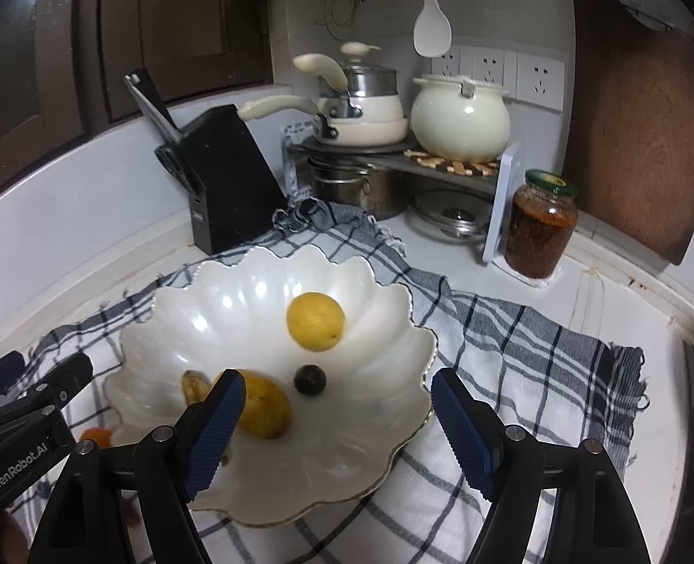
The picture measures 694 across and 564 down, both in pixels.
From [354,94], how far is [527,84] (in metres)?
0.300

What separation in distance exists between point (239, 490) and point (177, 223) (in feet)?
1.521

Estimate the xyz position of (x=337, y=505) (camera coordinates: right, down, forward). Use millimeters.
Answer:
(-6, 171, 183)

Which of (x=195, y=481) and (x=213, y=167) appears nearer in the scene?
(x=195, y=481)

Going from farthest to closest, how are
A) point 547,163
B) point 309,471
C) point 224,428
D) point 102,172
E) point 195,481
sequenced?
point 547,163 > point 102,172 > point 309,471 > point 224,428 > point 195,481

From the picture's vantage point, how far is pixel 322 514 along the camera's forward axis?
177 mm

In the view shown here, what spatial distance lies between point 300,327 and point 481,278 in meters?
0.273

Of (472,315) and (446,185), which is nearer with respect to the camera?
(472,315)

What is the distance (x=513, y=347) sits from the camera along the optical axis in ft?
0.963

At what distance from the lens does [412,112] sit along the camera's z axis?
1.370 feet

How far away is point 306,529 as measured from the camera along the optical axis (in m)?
0.166

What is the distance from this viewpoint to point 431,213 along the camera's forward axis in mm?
441

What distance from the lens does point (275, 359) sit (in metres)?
0.294

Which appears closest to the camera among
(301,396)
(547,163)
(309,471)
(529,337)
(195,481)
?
(195,481)

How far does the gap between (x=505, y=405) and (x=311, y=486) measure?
0.606ft

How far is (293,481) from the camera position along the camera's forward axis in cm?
18.7

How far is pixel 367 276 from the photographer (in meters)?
0.307

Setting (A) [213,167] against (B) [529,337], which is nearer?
(B) [529,337]

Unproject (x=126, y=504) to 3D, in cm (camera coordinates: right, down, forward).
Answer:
(-19.3, 19.4, 15.2)

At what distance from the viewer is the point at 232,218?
0.445 meters

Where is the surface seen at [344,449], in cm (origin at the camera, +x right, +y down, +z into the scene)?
(-0.2, 13.0, 20.8)

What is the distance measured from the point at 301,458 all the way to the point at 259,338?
146 millimetres

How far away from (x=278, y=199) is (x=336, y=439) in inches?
16.00
